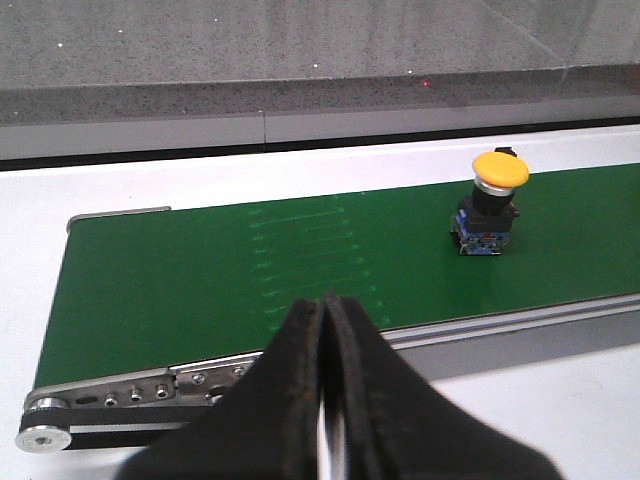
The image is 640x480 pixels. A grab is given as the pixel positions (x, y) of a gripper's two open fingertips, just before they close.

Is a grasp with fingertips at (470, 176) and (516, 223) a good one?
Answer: Yes

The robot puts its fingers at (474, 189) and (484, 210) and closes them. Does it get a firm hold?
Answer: No

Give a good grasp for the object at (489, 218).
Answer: [[454, 202], [524, 195]]

